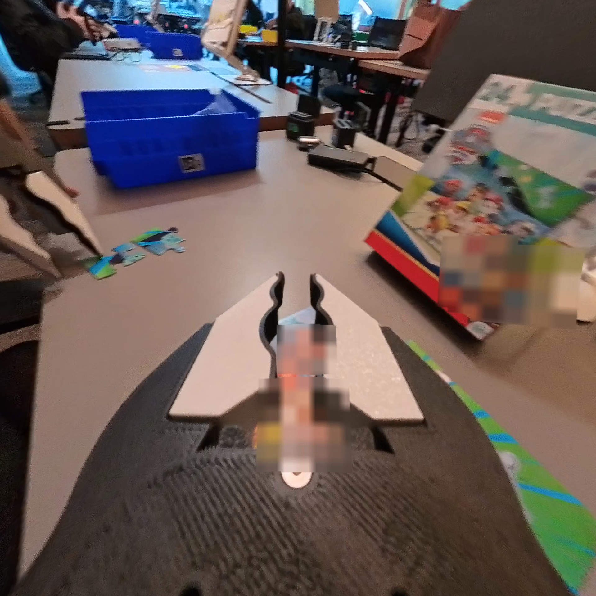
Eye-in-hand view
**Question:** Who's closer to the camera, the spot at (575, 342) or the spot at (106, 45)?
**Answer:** spot at (575, 342)

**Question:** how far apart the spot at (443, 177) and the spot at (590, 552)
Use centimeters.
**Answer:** 32.8

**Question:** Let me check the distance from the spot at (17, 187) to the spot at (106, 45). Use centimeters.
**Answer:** 203.5

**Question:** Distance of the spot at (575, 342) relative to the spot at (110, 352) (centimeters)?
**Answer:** 49.0

